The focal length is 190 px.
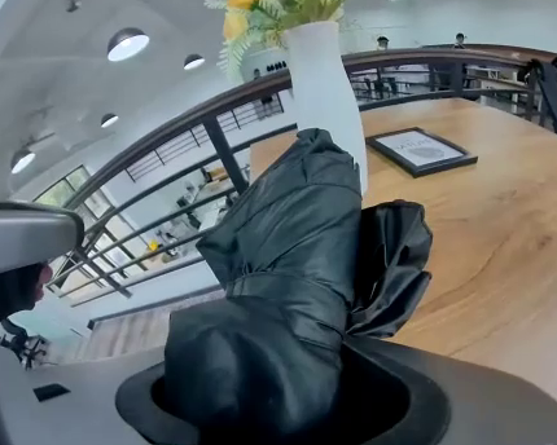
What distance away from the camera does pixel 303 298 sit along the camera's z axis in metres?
0.08

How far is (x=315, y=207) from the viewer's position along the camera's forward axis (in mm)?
105

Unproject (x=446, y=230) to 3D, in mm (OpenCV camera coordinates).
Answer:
(192, 7, 182)

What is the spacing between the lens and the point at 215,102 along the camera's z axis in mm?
725

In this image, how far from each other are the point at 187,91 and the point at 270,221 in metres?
6.16

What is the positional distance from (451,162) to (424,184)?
0.291 ft

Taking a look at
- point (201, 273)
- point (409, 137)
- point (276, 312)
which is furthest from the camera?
point (201, 273)

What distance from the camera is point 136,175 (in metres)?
5.65

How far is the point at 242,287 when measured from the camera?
9.4 cm

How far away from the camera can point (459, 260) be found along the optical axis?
149mm

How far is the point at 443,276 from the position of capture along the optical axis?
0.14 meters

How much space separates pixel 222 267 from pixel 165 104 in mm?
6368

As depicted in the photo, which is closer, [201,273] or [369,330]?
[369,330]

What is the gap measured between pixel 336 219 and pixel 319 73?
197 millimetres

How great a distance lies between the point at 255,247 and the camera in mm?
103

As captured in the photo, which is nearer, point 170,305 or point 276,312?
point 276,312

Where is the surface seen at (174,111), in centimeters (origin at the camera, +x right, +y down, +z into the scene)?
(-293.5, -313.0, 483.6)

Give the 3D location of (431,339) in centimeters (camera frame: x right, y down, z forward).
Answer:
(11.7, 8.9, 11.0)

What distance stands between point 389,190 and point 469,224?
0.13 meters

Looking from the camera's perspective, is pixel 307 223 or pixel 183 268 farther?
pixel 183 268

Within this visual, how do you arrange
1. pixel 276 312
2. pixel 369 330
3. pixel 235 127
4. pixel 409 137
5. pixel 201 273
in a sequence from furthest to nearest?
1. pixel 235 127
2. pixel 201 273
3. pixel 409 137
4. pixel 369 330
5. pixel 276 312

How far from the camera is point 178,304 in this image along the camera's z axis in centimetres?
119.1

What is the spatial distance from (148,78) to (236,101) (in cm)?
546.8
